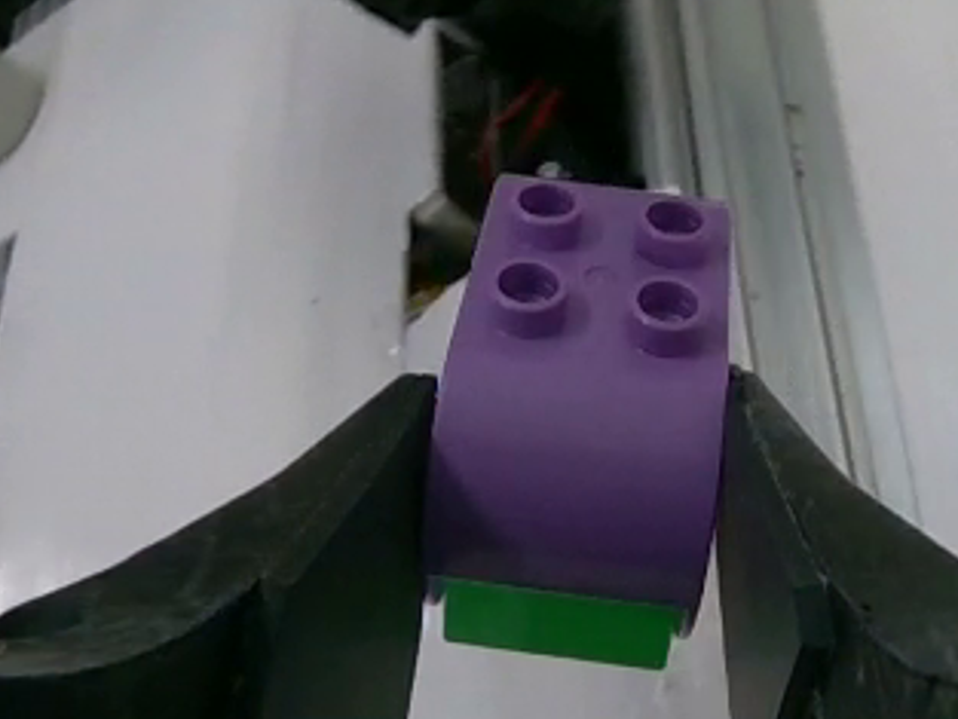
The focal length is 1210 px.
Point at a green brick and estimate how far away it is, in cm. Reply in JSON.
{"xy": [488, 616], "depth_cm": 14.2}
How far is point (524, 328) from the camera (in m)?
0.134
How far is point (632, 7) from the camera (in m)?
0.520
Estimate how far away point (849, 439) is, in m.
0.381
